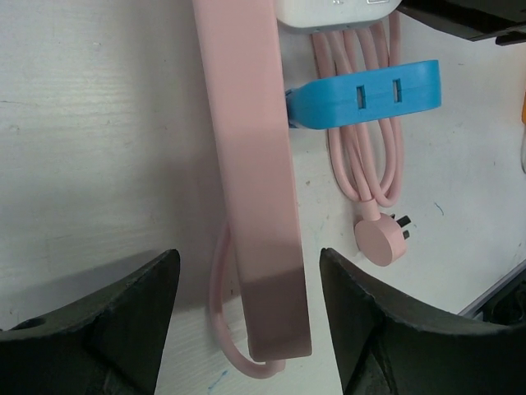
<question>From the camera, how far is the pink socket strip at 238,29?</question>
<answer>10.4 cm</answer>
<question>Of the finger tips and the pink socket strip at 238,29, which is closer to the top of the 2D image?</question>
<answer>the pink socket strip at 238,29</answer>
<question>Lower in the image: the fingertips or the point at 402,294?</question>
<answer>the point at 402,294</answer>
